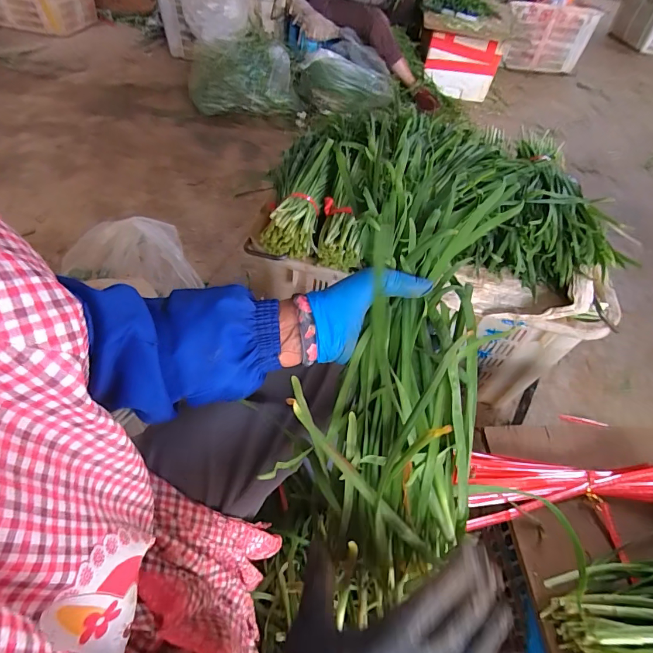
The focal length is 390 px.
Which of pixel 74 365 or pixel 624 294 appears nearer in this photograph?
pixel 74 365

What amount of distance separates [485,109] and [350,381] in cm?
226.1

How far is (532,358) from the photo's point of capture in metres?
0.770

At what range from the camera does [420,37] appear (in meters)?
1.943

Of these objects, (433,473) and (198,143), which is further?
(198,143)

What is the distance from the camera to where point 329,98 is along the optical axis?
1.824 metres

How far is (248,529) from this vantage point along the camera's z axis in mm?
440

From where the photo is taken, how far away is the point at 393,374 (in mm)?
334

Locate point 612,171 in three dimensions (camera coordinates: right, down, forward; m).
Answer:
(1.235, -0.667, 1.703)

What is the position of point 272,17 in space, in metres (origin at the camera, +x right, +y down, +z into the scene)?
(-0.278, -1.583, 2.026)

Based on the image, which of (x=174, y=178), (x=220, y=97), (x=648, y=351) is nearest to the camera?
(x=648, y=351)

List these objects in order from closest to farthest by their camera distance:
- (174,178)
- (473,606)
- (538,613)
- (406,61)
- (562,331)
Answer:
(473,606) → (538,613) → (562,331) → (174,178) → (406,61)

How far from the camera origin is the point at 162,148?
1552 millimetres

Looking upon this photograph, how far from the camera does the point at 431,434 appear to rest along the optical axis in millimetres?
277

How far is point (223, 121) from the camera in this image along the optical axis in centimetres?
174.6

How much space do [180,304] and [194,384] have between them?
0.070 m

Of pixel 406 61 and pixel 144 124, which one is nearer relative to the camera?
pixel 144 124

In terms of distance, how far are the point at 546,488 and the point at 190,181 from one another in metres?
1.445

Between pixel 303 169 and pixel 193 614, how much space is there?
70.0 centimetres

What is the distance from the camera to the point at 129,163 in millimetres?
1429

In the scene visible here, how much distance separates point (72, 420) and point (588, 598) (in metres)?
0.521

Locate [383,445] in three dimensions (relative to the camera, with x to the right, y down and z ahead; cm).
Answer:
(4.8, 10.0, 33.0)

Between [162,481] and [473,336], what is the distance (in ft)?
1.078
